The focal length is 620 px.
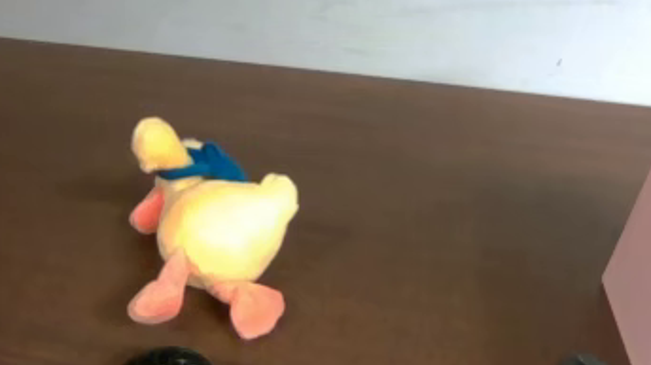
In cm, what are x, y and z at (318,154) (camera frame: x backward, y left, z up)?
(-48.4, 0.7, 2.2)

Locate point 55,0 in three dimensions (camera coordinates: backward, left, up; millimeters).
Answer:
(-610, 281, 189)

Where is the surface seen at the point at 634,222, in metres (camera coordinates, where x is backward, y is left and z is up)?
(-0.352, -0.167, -0.021)

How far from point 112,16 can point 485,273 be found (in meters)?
0.45

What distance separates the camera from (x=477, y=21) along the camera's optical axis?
581mm

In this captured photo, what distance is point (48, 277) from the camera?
1.127 ft

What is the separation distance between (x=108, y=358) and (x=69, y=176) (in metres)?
0.18

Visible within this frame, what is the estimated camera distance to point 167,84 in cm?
56.7

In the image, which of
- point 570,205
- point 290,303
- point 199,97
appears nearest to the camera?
point 290,303

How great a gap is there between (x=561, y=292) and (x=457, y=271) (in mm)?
60

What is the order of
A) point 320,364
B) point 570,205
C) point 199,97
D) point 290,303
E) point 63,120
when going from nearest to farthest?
1. point 320,364
2. point 290,303
3. point 570,205
4. point 63,120
5. point 199,97

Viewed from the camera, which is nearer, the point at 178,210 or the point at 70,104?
the point at 178,210

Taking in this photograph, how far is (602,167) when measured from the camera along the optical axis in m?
0.50

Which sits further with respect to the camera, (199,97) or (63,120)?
(199,97)

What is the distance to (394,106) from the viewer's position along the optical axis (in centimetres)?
56.5

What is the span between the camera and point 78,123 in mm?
493

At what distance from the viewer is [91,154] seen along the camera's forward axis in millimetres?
459

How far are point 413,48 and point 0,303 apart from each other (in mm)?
429

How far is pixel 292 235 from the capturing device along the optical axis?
397 millimetres

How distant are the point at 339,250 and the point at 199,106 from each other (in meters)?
0.22

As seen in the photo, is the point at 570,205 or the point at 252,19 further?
the point at 252,19

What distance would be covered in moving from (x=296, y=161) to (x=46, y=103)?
9.25 inches

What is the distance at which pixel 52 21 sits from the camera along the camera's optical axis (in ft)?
2.04
